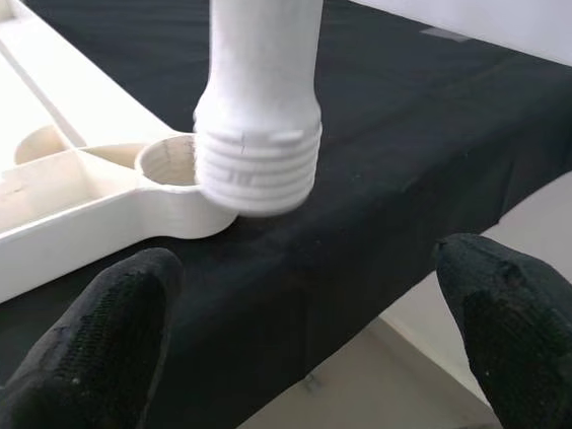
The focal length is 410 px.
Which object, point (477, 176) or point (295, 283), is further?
point (477, 176)

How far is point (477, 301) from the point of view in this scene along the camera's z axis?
0.08 m

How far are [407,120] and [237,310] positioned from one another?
0.736 ft

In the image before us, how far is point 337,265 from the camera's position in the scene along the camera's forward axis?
228 mm

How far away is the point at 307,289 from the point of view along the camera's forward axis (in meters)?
0.21

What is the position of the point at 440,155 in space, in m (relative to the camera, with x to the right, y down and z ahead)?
(0.110, -0.042, 0.294)

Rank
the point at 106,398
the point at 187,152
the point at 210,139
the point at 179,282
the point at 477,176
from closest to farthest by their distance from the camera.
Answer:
the point at 106,398 < the point at 179,282 < the point at 210,139 < the point at 187,152 < the point at 477,176

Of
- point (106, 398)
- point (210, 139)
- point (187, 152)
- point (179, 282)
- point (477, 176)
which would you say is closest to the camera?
point (106, 398)

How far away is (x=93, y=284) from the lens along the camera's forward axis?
78mm

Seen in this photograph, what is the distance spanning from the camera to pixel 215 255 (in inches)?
7.82

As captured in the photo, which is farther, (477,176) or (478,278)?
(477,176)

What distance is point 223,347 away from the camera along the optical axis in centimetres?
18.3

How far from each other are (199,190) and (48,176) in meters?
0.08

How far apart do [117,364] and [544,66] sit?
1.692 feet

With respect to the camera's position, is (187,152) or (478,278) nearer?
(478,278)

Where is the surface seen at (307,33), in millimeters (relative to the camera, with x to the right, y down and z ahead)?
(8, -62, 143)

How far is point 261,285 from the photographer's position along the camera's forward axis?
0.19 m

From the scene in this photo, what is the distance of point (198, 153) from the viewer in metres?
0.17

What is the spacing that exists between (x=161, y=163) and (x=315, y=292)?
4.16 inches

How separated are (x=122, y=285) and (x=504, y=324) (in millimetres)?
69

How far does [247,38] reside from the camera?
13.8 cm

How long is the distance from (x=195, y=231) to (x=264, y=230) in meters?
0.04

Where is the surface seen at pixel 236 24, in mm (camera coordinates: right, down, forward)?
(-16, -63, 137)
